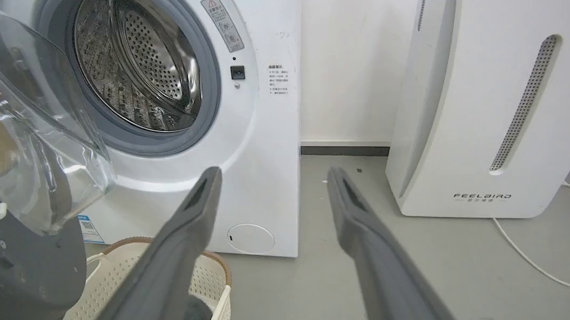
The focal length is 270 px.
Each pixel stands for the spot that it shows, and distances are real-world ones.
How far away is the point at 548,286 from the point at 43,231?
92.4cm

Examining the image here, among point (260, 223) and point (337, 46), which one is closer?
point (260, 223)

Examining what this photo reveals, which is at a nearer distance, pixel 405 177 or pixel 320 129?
pixel 405 177

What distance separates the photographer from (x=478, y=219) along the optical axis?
777 millimetres

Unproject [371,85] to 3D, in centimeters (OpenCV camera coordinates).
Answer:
(28.8, -25.0, 90.8)

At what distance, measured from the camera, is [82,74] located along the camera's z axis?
51.8 centimetres

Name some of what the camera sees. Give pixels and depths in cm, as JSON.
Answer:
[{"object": "white FEELBIRD appliance", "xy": [465, 103], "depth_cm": 56.3}, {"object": "white wall", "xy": [351, 49], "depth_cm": 85.0}]

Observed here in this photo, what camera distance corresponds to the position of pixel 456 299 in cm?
58.8

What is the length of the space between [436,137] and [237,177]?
45.5cm

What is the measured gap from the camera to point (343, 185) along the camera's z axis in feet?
0.339

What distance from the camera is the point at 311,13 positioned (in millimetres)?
802

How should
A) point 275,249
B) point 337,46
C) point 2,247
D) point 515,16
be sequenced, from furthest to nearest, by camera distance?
1. point 337,46
2. point 275,249
3. point 515,16
4. point 2,247

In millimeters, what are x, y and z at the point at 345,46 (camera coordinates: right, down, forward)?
(189, -360, 848)

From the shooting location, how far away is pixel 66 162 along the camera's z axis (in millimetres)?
253

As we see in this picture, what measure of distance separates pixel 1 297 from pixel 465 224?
0.931m

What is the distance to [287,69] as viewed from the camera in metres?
0.396

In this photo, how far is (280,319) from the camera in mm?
560

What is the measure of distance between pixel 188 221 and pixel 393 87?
947mm
